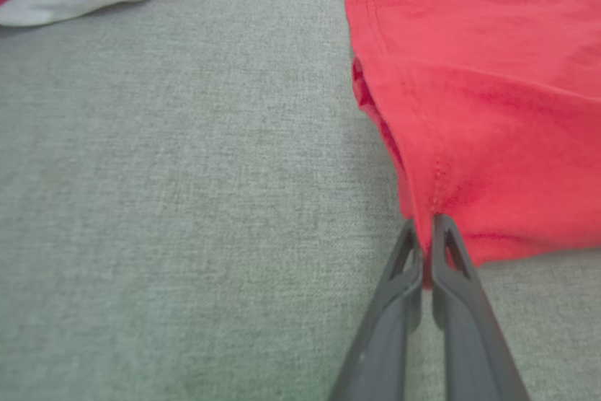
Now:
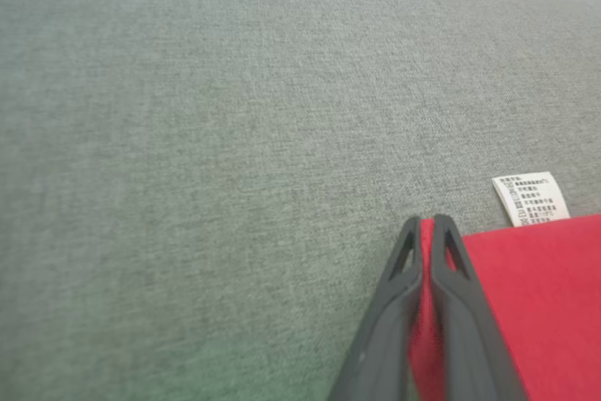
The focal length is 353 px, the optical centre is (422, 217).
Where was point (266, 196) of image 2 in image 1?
out of view
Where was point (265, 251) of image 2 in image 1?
out of view
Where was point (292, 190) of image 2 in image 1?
out of view
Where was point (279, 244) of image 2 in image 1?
out of view
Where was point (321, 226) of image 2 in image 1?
out of view
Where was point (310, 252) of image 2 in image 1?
out of view
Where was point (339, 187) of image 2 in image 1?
out of view
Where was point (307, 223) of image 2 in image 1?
out of view
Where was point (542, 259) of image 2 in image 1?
out of view
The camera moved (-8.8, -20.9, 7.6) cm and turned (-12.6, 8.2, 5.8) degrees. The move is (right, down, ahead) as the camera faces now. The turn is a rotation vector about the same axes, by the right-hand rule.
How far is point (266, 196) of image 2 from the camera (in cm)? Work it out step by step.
In image 1: out of view, so can't triangulate
Depth by eye: about 10.8 cm
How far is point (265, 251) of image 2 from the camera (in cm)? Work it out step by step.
In image 1: out of view, so can't triangulate
Depth by eye: about 10.0 cm
